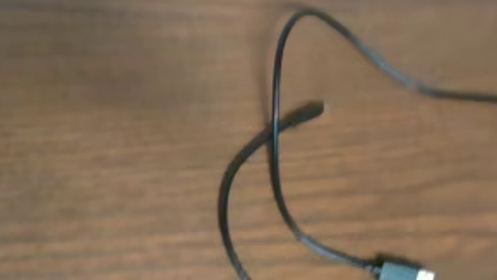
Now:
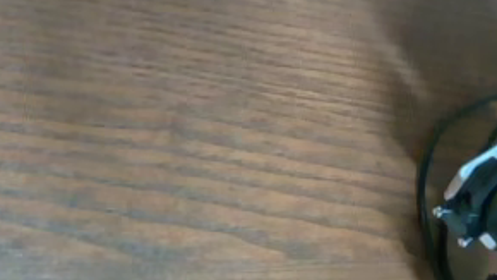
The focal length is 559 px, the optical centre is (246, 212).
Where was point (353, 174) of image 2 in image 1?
[179, 236]
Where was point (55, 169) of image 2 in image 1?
out of view
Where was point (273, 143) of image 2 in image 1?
[87, 227]
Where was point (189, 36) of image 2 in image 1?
out of view
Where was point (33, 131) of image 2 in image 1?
out of view
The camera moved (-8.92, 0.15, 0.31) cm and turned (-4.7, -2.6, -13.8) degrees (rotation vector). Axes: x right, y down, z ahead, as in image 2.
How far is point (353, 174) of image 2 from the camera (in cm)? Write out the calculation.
In image 1: (179, 236)
Lens distortion: small
Without the rotation = (179, 236) rotated by (4.7, 2.6, 13.8) degrees = (206, 177)
Disparity in x = 206 - 353 = -147 px
Pixels from centre = 206 - 246 = -40 px
Depth = (focal length * move right - pixels from centre * move ahead) / disparity = (559 * (-8.92) - (-40) * 0.31) / (-147) = (-4986.28 - (-12.4)) / (-147) = -4973.88 / (-147) = 33.8 cm
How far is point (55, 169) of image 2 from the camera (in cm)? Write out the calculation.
In image 1: out of view, so can't triangulate
Depth ≈ 28.7 cm
